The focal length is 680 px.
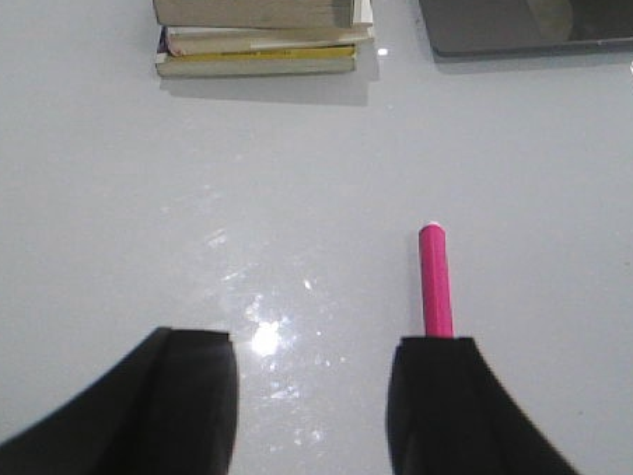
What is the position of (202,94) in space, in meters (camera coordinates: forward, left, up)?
(0.518, 0.086, 0.108)

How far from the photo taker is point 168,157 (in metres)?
0.476

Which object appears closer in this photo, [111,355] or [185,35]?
[111,355]

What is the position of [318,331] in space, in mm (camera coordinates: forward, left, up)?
(387, -1, -53)

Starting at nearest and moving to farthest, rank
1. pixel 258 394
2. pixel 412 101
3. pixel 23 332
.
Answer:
pixel 258 394
pixel 23 332
pixel 412 101

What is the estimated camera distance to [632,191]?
1.455 feet

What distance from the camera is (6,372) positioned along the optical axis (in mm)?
378

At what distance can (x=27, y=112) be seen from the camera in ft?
1.672

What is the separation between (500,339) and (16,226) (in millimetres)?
306

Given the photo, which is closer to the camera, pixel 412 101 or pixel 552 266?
pixel 552 266

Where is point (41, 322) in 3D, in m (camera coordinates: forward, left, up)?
(0.397, 0.157, -0.049)

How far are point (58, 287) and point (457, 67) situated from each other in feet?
1.078

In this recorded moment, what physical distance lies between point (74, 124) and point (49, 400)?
218 mm

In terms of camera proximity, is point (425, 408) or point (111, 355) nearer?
point (425, 408)

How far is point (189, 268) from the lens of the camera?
418mm

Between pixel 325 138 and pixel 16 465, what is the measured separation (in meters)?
0.423

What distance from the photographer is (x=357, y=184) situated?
1.497 ft

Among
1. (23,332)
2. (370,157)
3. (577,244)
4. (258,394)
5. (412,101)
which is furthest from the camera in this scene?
(412,101)

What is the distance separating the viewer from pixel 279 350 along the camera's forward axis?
38.1 centimetres

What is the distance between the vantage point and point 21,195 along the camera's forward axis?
0.459 meters

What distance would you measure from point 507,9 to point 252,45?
0.695ft

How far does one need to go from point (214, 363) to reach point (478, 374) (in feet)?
0.132

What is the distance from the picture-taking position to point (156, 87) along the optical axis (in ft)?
1.719
